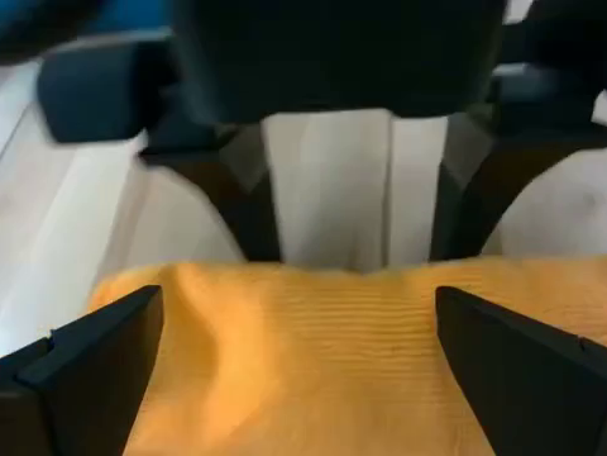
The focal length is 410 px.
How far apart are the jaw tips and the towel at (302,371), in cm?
roughly 2.0 centimetres
